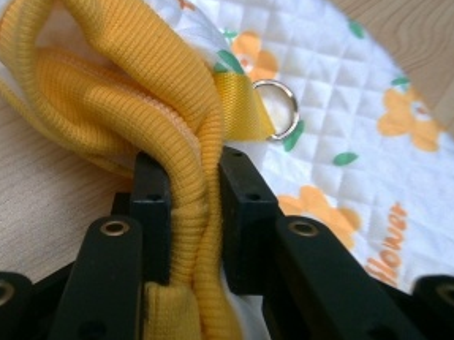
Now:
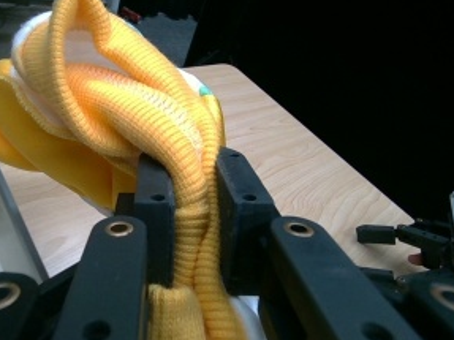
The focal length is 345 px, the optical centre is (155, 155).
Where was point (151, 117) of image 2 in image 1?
moved
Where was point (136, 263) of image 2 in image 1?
on the gripper
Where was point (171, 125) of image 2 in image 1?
moved
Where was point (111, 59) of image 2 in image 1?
moved
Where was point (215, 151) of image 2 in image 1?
moved
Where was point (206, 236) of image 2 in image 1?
moved
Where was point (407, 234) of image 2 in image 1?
out of view
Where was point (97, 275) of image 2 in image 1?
on the gripper
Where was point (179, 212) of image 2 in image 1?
moved
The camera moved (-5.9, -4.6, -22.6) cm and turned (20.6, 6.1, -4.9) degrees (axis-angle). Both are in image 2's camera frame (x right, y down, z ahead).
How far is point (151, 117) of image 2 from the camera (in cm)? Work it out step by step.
In image 1: it moved, so can't triangulate
Depth by eye ≈ 9.2 cm
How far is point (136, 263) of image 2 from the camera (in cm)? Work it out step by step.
In image 1: it moves with the camera, so can't triangulate
Depth by eye ≈ 6.1 cm
